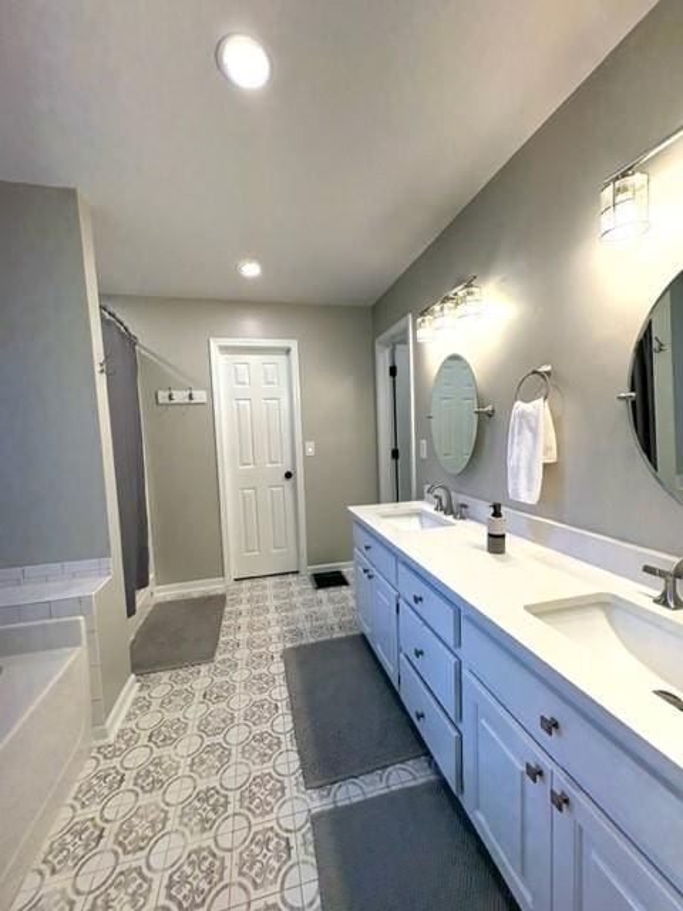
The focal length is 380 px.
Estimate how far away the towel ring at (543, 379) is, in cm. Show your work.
Edge pixels: (516, 386), (549, 386)
Physical size: about 13.3 cm
Apparent size = 549 - 516 = 33 px
Depth = focal length * physical size / apparent size = 380 * 13.3 / 33 = 153.2 cm
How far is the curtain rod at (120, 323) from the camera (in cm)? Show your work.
Edge pixels: (99, 308), (138, 340)
Physical size: about 31.9 cm
Apparent size = sqrt((138 - 99)^2 + (340 - 308)^2) = 50 px
Depth = focal length * physical size / apparent size = 380 * 31.9 / 50 = 242.4 cm
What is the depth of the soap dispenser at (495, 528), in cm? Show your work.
Edge pixels: (496, 502), (496, 555)
Physical size: about 21.0 cm
Apparent size = 555 - 502 = 53 px
Depth = focal length * physical size / apparent size = 380 * 21.0 / 53 = 150.6 cm
